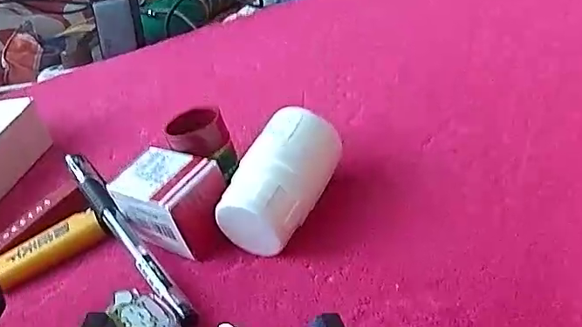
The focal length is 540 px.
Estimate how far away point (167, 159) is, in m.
0.252
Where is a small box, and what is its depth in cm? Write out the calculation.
Pixel: (166, 192)
Edge pixels: (155, 244), (177, 152)
Span in pixels = √((177 - 155)² + (244 - 152)²) = 95 px
Actual span ≈ 4.4 cm
Distance from the camera = focal length · actual span / span in pixels = 540 · 4.4 / 95 = 25.0 cm
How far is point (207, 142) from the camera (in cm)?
25.0
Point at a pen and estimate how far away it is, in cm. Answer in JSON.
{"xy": [84, 173], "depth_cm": 29.0}
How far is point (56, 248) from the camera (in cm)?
26.9
